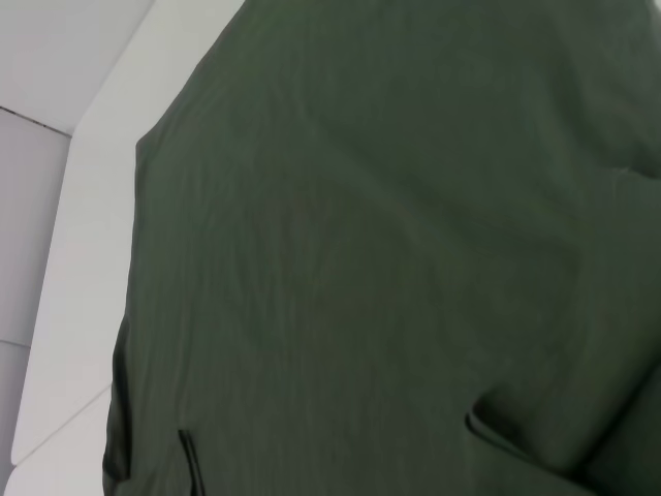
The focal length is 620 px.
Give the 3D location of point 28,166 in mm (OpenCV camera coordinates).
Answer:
(-518, -139, 1062)

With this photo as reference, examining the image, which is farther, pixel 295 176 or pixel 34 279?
pixel 34 279

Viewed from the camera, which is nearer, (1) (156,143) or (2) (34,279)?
(1) (156,143)

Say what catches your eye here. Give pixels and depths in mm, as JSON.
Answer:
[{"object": "table", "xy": [94, 135], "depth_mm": 995}, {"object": "smooth green shirt", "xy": [392, 259], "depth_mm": 322}]

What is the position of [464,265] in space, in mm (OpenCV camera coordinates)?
(57, 7, 281)

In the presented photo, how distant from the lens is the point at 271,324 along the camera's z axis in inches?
15.62

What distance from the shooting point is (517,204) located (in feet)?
0.876

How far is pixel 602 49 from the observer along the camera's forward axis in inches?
10.01

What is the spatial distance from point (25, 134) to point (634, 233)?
109.1 cm

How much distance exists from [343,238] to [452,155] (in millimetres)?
85

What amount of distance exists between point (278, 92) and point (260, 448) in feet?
0.898

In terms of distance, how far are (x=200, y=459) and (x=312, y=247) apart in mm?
160

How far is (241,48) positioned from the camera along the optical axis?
1.948 ft

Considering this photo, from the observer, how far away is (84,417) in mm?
634

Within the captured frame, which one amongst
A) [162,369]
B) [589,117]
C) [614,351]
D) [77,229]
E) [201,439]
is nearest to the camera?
[614,351]

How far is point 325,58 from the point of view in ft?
1.476

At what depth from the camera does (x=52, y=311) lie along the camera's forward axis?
87.2 cm

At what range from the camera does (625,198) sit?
22.2cm
